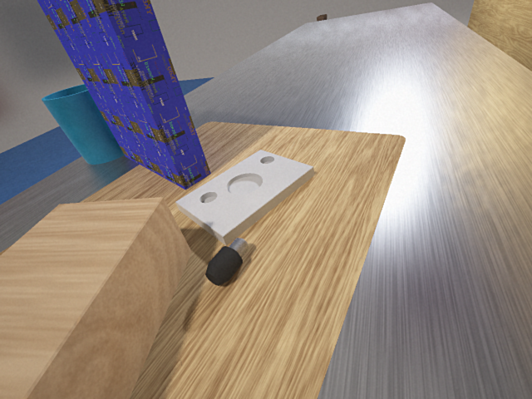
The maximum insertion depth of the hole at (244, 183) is 0.4 cm.
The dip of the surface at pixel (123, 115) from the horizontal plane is 90 deg.
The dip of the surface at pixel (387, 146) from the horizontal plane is 0 deg.
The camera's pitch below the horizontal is 37 deg.
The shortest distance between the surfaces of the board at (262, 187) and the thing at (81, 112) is 20.3 cm.
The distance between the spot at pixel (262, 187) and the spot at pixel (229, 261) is 9.2 cm.
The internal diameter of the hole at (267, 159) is 1.6 cm.
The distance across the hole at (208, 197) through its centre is 1.7 cm.
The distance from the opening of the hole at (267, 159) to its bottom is 0.7 cm.
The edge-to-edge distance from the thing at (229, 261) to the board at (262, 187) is 1.1 cm.
